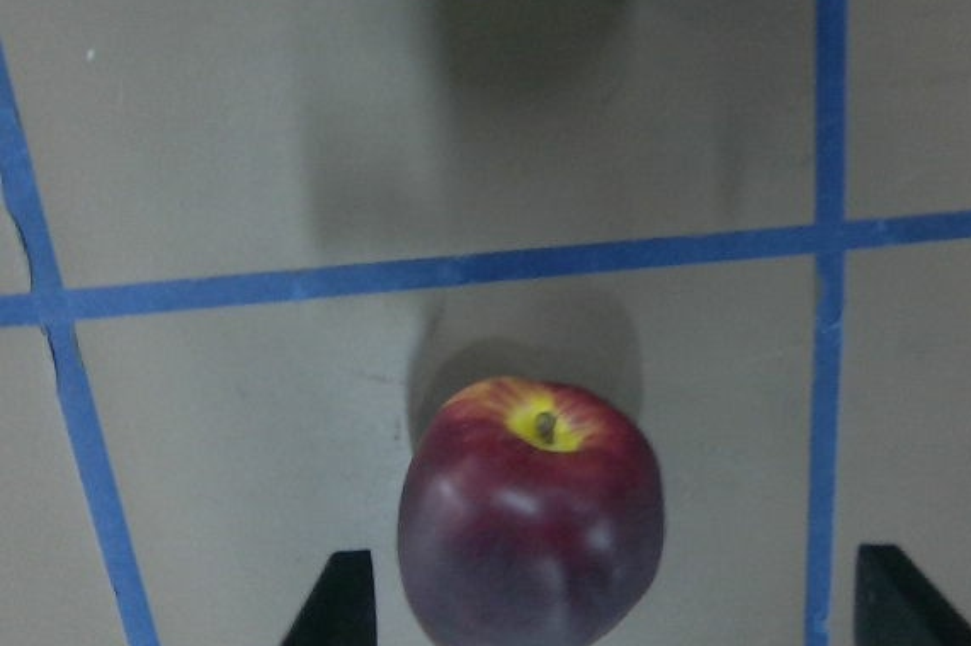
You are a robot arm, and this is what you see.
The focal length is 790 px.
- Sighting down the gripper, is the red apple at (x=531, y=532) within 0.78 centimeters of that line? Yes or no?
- No
